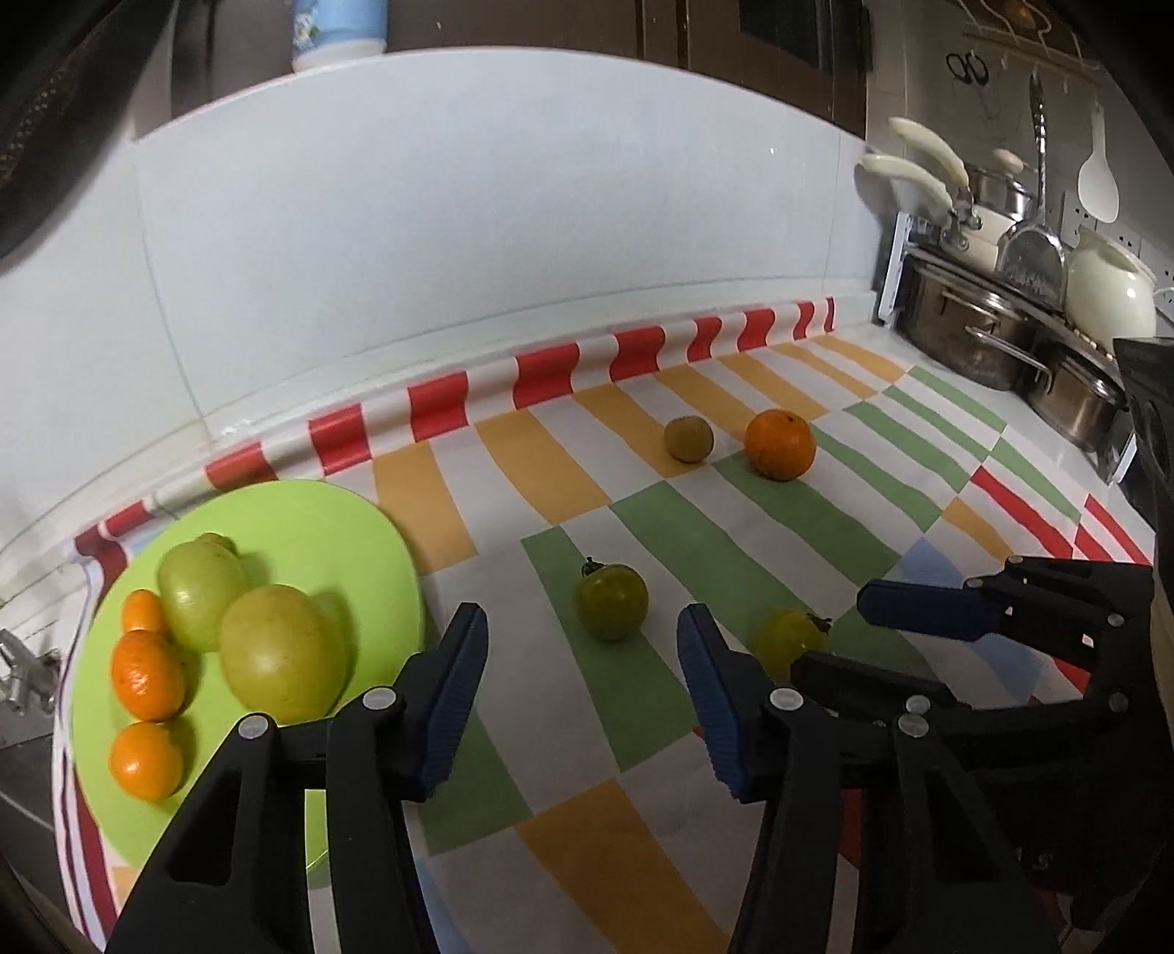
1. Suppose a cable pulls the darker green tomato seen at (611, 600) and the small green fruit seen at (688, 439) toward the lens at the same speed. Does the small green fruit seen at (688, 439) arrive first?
no
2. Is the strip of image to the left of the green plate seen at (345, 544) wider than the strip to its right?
no
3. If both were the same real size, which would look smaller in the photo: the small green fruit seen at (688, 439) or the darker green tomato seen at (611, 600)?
the small green fruit
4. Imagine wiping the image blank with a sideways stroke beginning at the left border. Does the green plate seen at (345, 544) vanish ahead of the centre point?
yes
